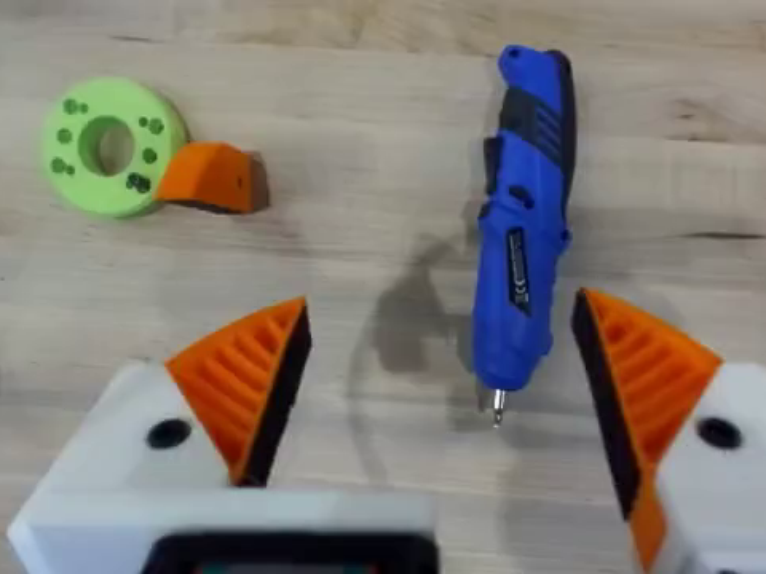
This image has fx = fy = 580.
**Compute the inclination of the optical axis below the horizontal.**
83°

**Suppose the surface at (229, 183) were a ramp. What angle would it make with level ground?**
89°

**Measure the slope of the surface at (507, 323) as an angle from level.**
7°

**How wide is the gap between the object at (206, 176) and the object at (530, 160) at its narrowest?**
14.2cm

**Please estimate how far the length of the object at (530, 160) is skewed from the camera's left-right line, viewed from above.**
85°

